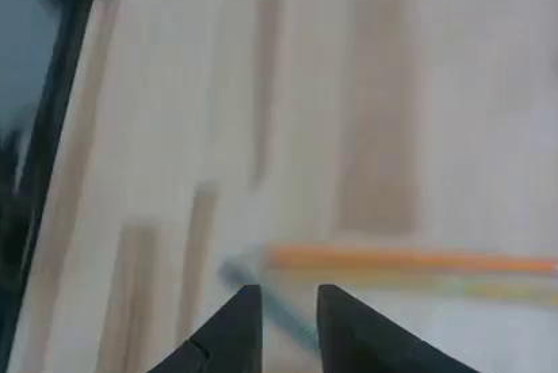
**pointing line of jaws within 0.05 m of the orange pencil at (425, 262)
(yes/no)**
no

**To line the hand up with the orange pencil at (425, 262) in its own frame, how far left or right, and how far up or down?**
right by 9.0 cm, down by 5.0 cm

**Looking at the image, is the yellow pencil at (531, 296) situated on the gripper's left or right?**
right

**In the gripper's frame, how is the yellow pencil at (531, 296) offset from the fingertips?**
right by 14.3 cm, down by 6.2 cm, forward by 11.2 cm

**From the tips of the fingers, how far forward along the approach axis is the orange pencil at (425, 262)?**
12.9 cm

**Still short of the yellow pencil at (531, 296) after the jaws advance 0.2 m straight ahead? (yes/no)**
no

